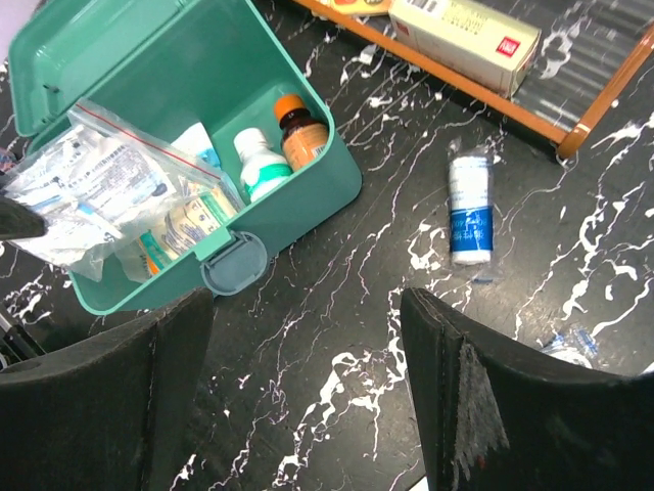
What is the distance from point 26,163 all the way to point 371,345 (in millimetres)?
270

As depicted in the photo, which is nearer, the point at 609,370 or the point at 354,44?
the point at 609,370

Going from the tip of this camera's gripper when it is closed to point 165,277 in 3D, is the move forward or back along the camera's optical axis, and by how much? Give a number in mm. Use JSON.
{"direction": "forward", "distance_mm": 120}

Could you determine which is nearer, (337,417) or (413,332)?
(413,332)

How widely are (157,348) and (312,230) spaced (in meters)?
0.278

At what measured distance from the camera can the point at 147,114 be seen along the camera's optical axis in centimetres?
34.5

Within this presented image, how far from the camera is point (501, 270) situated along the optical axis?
0.323 metres

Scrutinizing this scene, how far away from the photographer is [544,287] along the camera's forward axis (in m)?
0.313

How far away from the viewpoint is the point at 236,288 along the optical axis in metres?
0.268

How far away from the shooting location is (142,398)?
89mm

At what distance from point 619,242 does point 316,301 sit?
24.6 centimetres

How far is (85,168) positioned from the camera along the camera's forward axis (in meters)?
0.215

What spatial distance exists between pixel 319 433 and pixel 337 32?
372mm

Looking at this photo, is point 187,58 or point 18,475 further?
point 187,58

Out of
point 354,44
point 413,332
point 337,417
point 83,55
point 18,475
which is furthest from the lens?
point 83,55

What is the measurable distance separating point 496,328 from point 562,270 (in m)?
0.068

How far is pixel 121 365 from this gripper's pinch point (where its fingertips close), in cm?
7.8

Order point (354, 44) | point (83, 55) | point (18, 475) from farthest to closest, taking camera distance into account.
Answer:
point (83, 55) > point (354, 44) > point (18, 475)

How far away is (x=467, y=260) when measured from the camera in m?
0.308

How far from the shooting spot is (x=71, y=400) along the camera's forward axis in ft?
0.207

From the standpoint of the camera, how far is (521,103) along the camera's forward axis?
0.331 m

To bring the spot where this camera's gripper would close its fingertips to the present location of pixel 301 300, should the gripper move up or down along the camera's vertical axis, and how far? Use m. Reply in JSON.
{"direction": "down", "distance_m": 0.029}

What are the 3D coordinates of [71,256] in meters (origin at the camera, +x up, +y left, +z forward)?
(-0.004, 0.150, 0.233)

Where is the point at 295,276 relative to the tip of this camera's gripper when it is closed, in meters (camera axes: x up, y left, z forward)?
(-0.008, 0.021, 0.220)

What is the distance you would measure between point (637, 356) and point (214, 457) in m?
0.361

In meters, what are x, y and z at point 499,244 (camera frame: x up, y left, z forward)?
(0.004, -0.139, 0.326)

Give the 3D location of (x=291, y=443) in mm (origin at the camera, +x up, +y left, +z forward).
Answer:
(-171, 32, 354)
